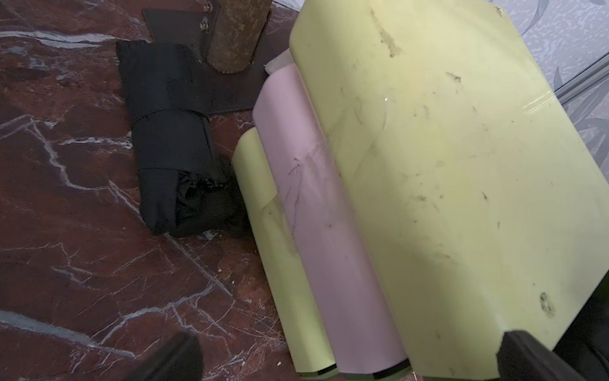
How far is the table @ (0, 183) from where the picture was taken?
Roughly 268 millimeters
How far is the yellow box @ (435, 134) from where the picture was taken?
Roughly 129 millimeters
How far is pixel (597, 330) from where the picture was taken?
Roughly 185 millimeters
How far is pixel (52, 87) from where the picture was taken?
Roughly 311 millimeters
